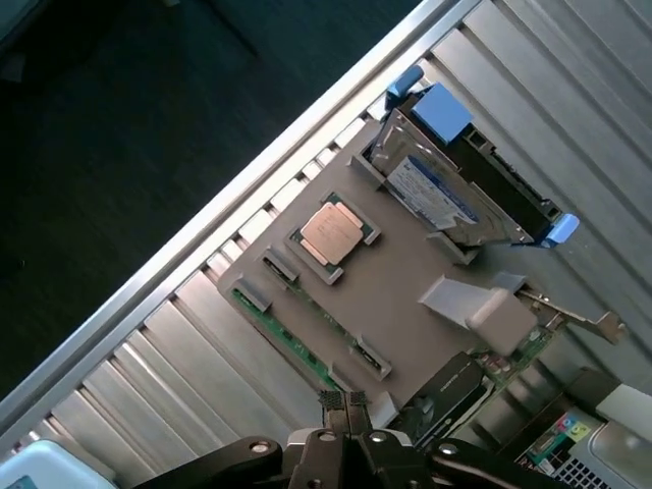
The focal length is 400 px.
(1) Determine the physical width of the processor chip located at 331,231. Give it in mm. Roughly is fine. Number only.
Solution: 48
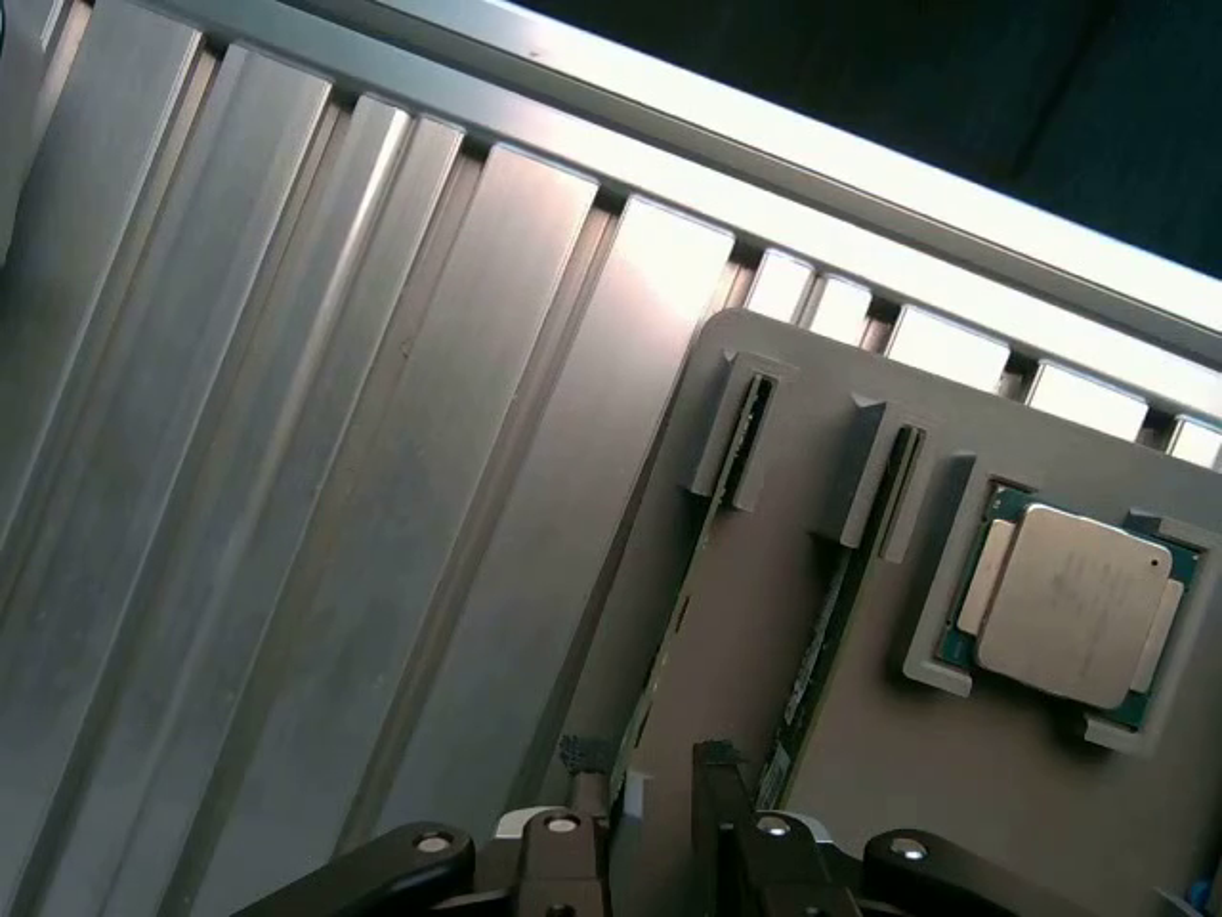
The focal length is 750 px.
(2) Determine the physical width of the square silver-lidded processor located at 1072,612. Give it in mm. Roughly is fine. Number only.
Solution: 38
